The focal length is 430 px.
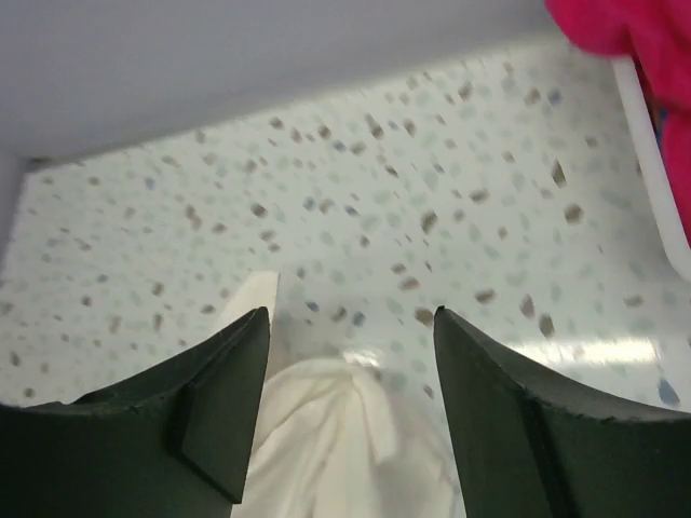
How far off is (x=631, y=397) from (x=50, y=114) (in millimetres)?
825

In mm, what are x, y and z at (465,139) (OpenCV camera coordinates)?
(124, -140, 469)

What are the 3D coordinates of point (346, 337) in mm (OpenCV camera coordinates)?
(-9, 76, 452)

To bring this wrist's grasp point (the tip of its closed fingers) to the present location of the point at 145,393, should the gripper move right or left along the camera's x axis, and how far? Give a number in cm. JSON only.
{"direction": "left", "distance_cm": 3.5}

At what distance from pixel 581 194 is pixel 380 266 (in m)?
0.211

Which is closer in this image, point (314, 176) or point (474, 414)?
point (474, 414)

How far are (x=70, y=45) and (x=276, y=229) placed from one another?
33.7 cm

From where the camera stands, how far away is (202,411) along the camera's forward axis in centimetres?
8.5

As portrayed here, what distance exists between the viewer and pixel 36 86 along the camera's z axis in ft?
1.912

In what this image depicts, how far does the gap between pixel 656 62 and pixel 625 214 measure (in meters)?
0.140

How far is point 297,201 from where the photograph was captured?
0.524m

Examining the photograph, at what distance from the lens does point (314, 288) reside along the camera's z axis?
48.1cm

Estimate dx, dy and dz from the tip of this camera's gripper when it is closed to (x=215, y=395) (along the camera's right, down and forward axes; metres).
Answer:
(-0.029, 0.011, -0.056)

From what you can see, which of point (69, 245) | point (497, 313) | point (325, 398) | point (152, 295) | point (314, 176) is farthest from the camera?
point (69, 245)

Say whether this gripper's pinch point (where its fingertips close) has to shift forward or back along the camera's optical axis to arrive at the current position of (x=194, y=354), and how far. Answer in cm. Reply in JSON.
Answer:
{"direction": "back", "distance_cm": 5.1}

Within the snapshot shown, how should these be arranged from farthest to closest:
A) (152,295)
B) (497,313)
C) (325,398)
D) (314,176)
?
(152,295) > (314,176) > (325,398) > (497,313)

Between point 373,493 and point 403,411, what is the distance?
0.080 meters

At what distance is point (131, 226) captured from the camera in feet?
2.013

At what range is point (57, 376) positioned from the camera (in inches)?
22.77

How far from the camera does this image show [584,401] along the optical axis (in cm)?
6.8

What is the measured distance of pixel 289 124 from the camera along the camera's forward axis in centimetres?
56.4

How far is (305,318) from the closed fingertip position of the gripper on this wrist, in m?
0.332

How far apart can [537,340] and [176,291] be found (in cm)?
43.1

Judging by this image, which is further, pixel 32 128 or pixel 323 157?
pixel 32 128

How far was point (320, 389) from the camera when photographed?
44.4cm

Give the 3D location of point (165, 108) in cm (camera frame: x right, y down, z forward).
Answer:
(-27.9, -23.3, 62.4)

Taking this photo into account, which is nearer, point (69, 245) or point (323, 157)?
point (323, 157)
